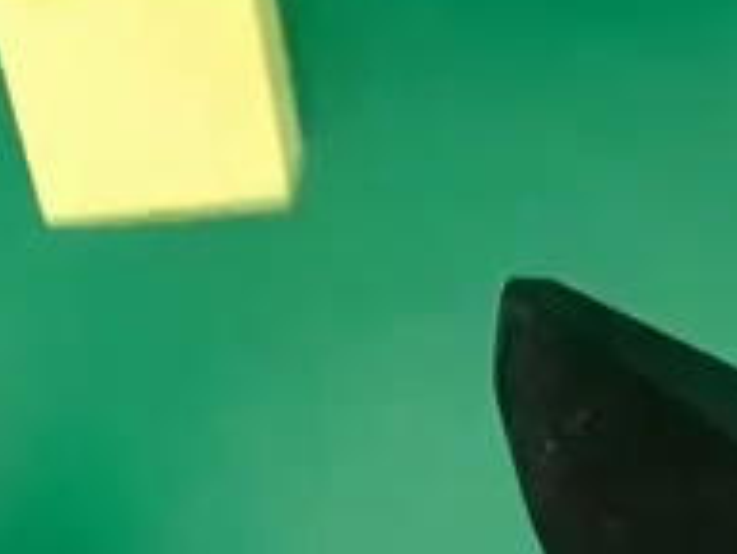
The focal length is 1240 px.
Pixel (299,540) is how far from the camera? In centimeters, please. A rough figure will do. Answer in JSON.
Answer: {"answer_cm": 20}
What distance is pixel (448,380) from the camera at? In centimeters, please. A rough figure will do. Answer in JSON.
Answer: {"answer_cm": 18}
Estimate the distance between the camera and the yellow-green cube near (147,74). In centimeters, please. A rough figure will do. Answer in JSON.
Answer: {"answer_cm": 14}
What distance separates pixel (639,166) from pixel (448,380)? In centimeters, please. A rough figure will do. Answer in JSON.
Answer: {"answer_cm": 4}
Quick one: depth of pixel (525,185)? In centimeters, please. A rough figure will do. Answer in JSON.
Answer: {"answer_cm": 17}
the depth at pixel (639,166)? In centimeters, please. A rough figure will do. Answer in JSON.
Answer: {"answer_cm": 16}
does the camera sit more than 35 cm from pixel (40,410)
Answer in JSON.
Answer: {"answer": false}
